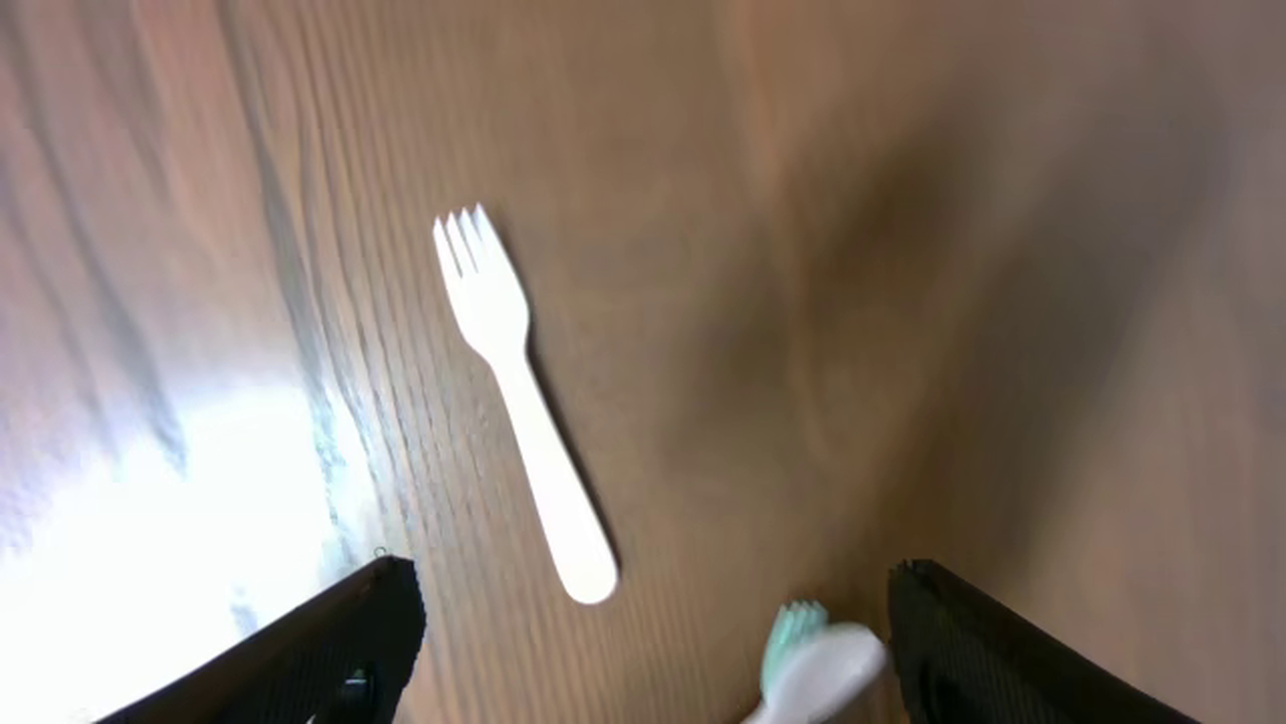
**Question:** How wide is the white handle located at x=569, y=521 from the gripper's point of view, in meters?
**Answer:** 0.019 m

